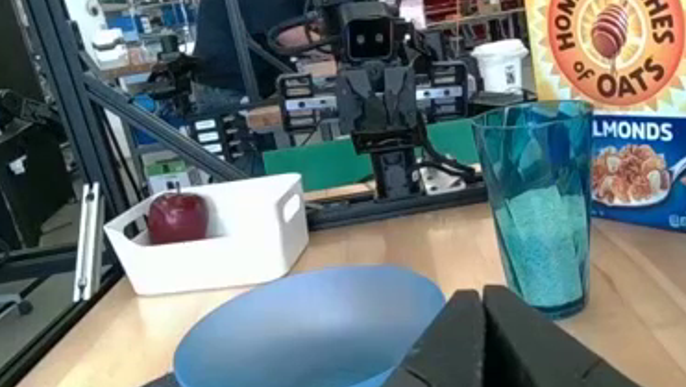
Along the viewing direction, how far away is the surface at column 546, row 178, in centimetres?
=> 40.3
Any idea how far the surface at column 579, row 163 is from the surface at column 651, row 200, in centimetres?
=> 20.8
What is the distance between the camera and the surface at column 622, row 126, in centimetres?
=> 55.3
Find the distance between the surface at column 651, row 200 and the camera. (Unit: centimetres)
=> 55.3
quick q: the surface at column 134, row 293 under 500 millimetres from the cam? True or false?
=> False
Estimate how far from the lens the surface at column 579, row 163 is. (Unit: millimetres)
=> 400
